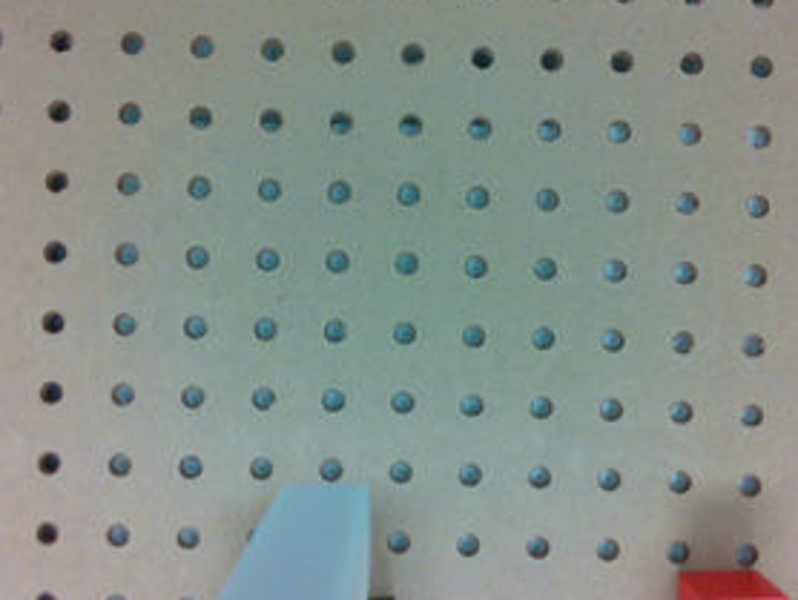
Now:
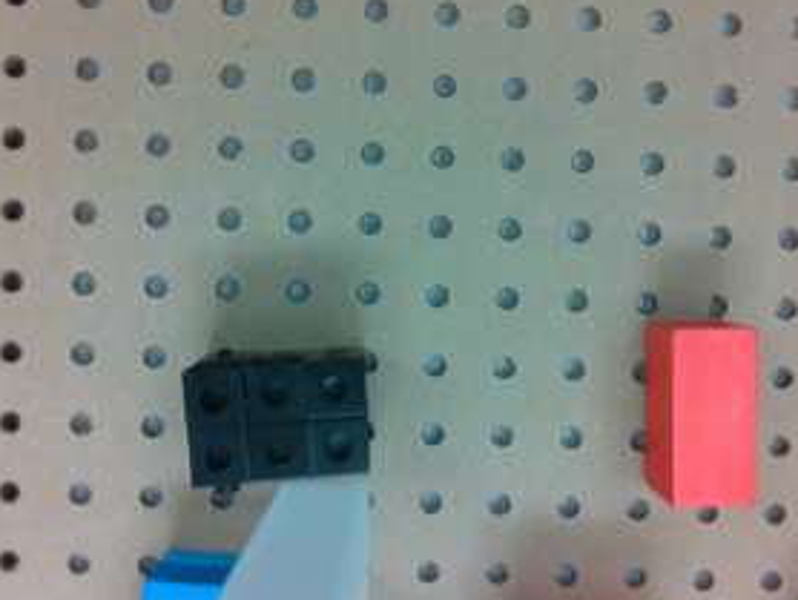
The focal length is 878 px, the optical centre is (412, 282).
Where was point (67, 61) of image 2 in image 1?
[105, 317]
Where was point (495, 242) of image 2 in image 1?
[525, 490]
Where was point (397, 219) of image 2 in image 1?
[428, 467]
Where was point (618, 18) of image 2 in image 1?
[644, 270]
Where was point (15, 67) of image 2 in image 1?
[53, 322]
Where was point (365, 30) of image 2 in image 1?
[396, 283]
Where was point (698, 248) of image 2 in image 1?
[729, 496]
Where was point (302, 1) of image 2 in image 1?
[334, 255]
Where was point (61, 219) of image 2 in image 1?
[97, 471]
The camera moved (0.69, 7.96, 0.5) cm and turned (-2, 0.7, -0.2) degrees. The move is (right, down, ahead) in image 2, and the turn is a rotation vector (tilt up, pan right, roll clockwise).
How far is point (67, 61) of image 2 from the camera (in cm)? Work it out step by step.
Same point in image 1: (105, 317)
Lens distortion: small
Corrected for the turn = (105, 317) rotated by (2, -0.7, 0.2) degrees = (93, 285)
Shift in y = 285 − 61 = 224 px
Pixels from centre = 285 − 282 = 3 px
Depth = (focal length × move down − pixels from centre × move ahead) / shift = (878 × 7.96 − 3 × 0.5) / 224 = (6988.88 − 1.5) / 224 = 6987.38 / 224 = 31.2 cm
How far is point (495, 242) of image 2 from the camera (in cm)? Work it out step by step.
Same point in image 1: (525, 490)
Lens distortion: small
Corrected for the turn = (525, 490) rotated by (2, -0.7, 0.2) degrees = (513, 458)
Shift in y = 458 − 242 = 216 px
Pixels from centre = 458 − 282 = 176 px
Depth = (focal length × move down − pixels from centre × move ahead) / shift = (878 × 7.96 − 176 × 0.5) / 216 = (6988.88 − 88) / 216 = 6900.88 / 216 = 31.9 cm
